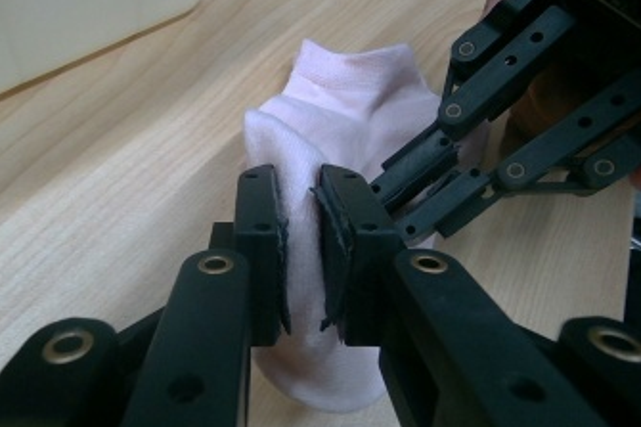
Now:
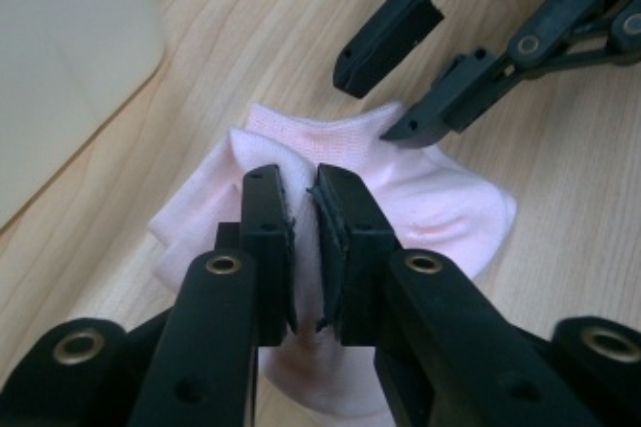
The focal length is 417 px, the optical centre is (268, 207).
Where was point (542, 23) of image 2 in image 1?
moved
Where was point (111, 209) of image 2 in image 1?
[133, 93]
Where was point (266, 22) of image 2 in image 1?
[284, 6]
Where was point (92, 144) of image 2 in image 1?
[125, 46]
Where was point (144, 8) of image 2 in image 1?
out of view
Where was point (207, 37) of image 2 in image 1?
[235, 3]
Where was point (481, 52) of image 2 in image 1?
moved
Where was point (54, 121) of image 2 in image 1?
[110, 3]
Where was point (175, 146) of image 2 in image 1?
[195, 65]
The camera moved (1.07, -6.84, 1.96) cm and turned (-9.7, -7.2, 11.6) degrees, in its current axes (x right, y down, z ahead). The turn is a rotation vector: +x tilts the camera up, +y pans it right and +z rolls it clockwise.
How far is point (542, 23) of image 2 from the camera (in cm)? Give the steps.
Match in image 1: it moved, so can't triangulate
Estimated depth ≈ 11.5 cm
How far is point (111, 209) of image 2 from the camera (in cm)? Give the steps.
Match in image 1: (133, 93)
Lens distortion: small
Corrected for the turn = (133, 93) rotated by (9.7, 7.2, -11.6) degrees = (155, 45)
Parallax in y = 45 - 209 = -164 px
Pixels from centre = 45 - 207 = -162 px
Depth = (focal length * move down - pixels from centre * move ahead) / parallax = (417 * (-6.84) - (-162) * 1.96) / (-164) = (-2852.28 - (-317.52)) / (-164) = -2534.76 / (-164) = 15.5 cm
